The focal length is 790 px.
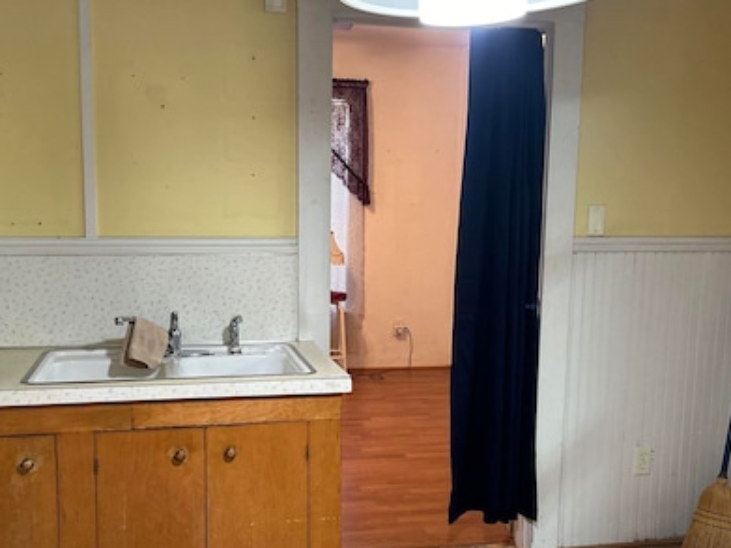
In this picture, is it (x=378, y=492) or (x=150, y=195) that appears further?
(x=378, y=492)

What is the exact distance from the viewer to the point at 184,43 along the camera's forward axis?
2.71 m

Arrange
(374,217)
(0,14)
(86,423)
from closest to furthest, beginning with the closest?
(86,423)
(0,14)
(374,217)

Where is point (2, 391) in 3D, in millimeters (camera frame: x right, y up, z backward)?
(-985, -319, -2085)

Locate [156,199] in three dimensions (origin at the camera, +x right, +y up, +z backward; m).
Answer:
(-0.73, 0.26, -2.72)

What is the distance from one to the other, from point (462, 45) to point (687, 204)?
135 inches

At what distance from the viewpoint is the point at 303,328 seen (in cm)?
287

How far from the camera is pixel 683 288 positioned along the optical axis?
3.26 metres

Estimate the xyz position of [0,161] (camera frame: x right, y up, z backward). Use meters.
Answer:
(-1.21, 0.37, -2.59)

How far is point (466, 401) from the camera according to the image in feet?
10.4

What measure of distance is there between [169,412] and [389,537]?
1.45 meters

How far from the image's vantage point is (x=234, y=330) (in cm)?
275

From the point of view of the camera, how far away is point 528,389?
317 cm

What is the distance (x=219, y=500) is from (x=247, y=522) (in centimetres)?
11

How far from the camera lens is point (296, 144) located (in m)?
2.83

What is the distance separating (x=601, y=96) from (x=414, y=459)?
2128 millimetres

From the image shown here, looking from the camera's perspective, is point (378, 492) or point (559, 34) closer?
point (559, 34)

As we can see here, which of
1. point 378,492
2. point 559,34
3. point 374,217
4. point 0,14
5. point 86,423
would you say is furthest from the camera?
point 374,217

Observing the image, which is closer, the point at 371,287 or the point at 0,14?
the point at 0,14

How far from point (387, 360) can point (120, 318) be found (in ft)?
13.0

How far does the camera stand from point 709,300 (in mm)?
3298

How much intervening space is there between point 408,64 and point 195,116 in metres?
3.77

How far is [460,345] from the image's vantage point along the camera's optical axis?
3138 millimetres
